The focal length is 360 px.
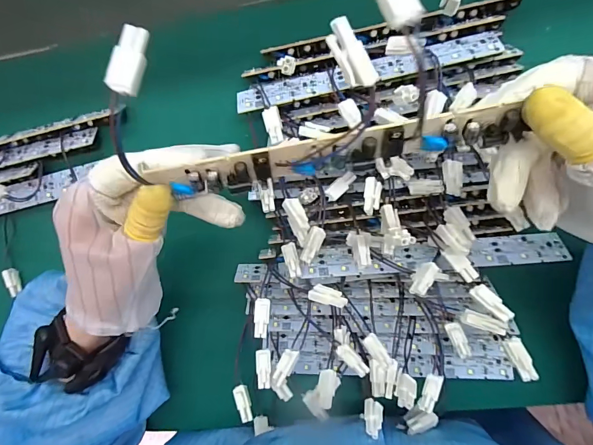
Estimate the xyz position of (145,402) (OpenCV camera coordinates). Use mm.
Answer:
(-118, 140, 274)

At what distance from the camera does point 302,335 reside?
0.997 feet

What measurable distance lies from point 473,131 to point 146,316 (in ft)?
0.71

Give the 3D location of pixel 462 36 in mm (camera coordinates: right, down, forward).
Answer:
(121, -136, 280)

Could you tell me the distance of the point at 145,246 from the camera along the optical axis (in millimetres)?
193

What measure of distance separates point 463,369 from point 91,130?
373 millimetres

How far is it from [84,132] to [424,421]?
365 mm

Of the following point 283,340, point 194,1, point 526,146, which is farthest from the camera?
point 194,1

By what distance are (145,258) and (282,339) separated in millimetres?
152

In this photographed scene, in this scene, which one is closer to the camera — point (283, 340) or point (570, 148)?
point (570, 148)

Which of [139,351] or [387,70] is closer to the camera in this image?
[139,351]

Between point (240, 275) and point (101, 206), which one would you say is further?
point (240, 275)

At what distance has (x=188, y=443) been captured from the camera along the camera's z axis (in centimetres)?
30.7

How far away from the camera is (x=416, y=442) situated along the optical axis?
9.79 inches

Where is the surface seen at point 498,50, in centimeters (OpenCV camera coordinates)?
(14.0, -12.1, 26.9)

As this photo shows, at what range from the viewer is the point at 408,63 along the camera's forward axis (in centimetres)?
27.6

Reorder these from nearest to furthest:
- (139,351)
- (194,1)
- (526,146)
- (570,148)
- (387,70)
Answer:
(570,148)
(526,146)
(139,351)
(387,70)
(194,1)

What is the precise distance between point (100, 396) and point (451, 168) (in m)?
0.28

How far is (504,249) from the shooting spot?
0.930ft

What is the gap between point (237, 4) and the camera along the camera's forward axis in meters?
0.47

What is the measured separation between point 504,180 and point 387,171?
2.77 inches

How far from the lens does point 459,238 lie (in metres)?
0.24

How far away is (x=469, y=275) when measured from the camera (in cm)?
25.0
